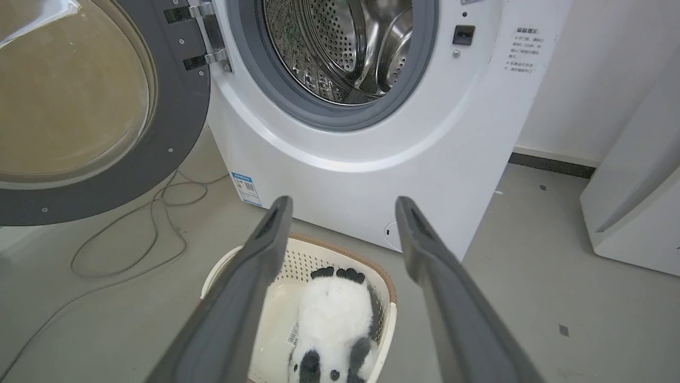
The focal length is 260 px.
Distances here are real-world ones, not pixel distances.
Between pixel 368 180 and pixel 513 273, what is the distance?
1.357 feet

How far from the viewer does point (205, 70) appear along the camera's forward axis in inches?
18.25

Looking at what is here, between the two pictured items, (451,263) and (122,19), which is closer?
(451,263)

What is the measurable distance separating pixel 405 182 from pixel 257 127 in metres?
0.324

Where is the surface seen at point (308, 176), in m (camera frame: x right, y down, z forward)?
(-0.069, -0.028, 0.576)

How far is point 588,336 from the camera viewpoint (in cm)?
48.1

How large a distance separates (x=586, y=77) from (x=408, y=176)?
1.982 ft

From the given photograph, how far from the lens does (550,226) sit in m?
0.683

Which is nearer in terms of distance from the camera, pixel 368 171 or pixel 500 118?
pixel 500 118

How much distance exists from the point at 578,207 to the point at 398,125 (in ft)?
2.199

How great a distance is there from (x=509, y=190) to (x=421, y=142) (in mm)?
540

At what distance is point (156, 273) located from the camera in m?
0.646

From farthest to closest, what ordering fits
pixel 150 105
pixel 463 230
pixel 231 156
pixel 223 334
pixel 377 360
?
pixel 231 156 → pixel 463 230 → pixel 150 105 → pixel 377 360 → pixel 223 334

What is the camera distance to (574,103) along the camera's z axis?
0.691 m

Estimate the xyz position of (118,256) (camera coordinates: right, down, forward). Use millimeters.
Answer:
(-601, 180, 692)

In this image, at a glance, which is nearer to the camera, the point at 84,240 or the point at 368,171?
the point at 368,171

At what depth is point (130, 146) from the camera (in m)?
0.423

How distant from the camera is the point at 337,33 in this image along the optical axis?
28.60 inches

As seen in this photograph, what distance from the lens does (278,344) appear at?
49.8 centimetres

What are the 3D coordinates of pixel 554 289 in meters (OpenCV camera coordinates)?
(0.471, 0.219, 0.557)

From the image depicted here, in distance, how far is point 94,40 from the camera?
339 mm

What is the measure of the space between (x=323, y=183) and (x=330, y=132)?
120 millimetres

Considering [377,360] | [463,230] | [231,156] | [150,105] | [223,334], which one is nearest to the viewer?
[223,334]
